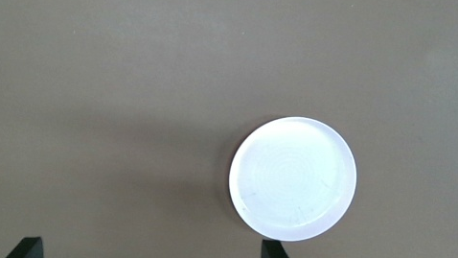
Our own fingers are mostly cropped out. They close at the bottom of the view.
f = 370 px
Query: how far is the hand from the white plate at (294, 172) at the finger tips
Result: 42.5 centimeters
